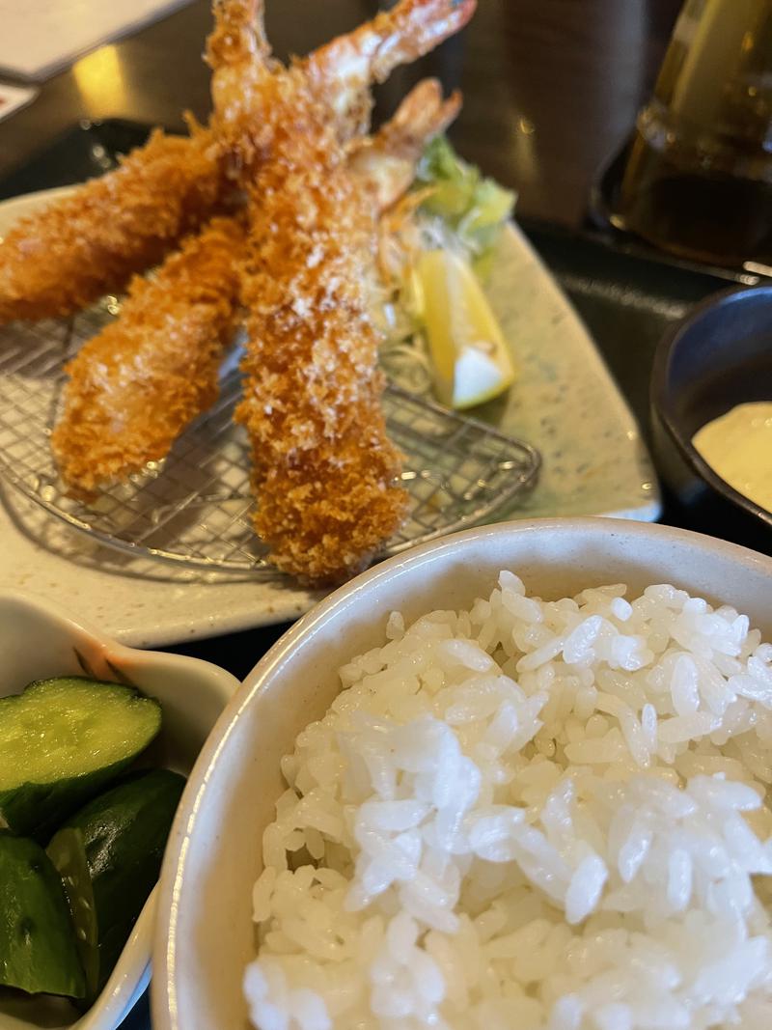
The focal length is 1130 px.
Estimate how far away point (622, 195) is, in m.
0.351
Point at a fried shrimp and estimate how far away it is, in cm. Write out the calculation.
Location: (315, 363)
Edge pixels: (294, 98), (327, 581)
Size in pixels = sqrt((327 - 294)**2 + (581 - 98)**2) = 484 px
Real size ~ 11.5 cm
Distance from the camera = focal length * real size / size in pixels = 1130 * 11.5 / 484 = 26.8 cm
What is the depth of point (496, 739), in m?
0.188
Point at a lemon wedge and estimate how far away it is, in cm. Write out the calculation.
Location: (460, 331)
Edge pixels: (433, 250), (482, 401)
Size in pixels = sqrt((482 - 433)**2 + (401 - 250)**2) = 159 px
Real size ~ 4.4 cm
Distance from the camera = focal length * real size / size in pixels = 1130 * 4.4 / 159 = 31.3 cm
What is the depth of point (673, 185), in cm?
33.4
